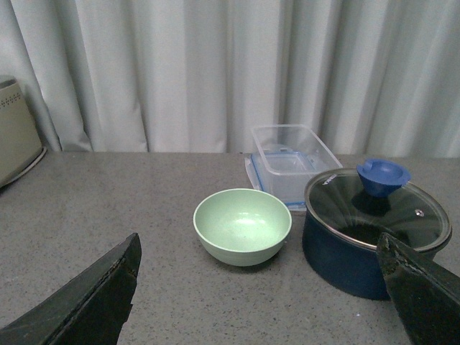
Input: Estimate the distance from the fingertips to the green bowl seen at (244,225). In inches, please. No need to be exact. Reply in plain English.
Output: It measures 14in.
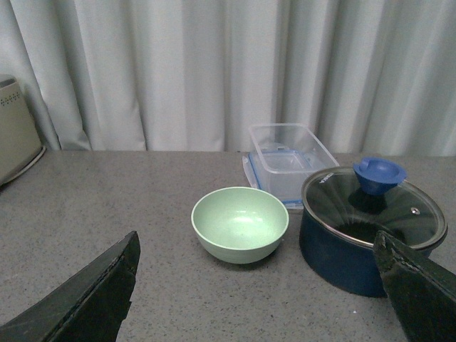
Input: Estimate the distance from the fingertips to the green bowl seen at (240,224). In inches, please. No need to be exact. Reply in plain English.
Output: It measures 14in.
